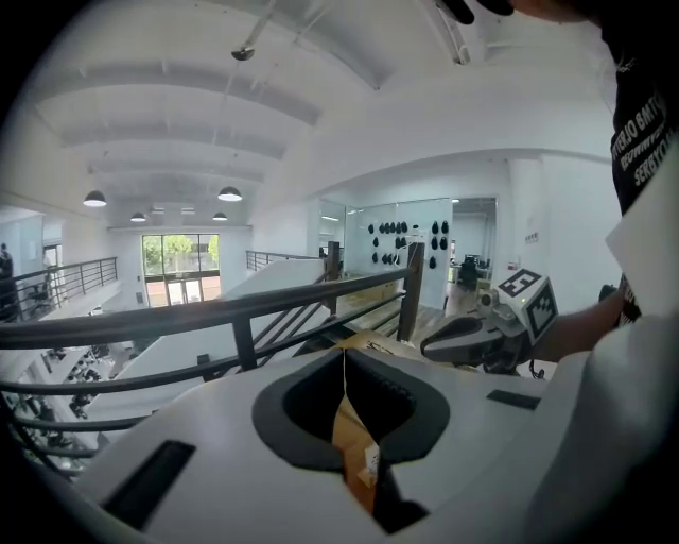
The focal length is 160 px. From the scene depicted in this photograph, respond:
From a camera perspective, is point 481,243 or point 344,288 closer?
point 344,288

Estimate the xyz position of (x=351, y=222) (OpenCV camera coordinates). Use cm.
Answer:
(30.5, -135.9, 437.9)

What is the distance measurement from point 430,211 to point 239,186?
19.764 feet

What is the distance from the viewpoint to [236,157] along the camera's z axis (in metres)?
2.975

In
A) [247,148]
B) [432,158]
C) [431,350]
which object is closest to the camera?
[431,350]

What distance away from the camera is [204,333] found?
144.5 cm

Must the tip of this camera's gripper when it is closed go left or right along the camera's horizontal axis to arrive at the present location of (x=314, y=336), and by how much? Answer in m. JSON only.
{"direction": "left", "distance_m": 0.134}

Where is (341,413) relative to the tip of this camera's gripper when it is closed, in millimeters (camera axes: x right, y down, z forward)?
(-7, 359, 262)

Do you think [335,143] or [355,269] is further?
[355,269]

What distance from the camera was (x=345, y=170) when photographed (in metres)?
2.150

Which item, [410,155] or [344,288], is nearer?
[344,288]

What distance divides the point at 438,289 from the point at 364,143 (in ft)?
9.972

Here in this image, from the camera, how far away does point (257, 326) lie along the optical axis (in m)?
1.893

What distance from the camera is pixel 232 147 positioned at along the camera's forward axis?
2.722 metres

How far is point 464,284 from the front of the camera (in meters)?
4.792

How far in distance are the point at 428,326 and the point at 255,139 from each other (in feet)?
17.459

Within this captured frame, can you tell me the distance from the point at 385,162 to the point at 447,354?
2130 millimetres

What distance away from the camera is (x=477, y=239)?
4.715m

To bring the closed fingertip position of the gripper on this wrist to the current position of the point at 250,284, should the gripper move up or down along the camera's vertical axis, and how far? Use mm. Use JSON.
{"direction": "down", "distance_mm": 113}

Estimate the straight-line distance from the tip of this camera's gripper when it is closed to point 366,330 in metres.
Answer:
0.819

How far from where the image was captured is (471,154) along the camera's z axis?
3.515ft

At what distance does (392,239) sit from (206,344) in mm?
4051

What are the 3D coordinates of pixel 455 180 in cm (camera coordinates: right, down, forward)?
(196.1, -155.4, 217.6)

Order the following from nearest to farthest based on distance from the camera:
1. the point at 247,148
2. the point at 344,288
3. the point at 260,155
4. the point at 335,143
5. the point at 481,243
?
the point at 344,288
the point at 335,143
the point at 247,148
the point at 260,155
the point at 481,243

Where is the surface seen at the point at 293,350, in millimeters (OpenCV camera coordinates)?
(-703, 1173, 2181)

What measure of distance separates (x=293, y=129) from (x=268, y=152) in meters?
0.982

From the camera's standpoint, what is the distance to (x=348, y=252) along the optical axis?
173.79 inches
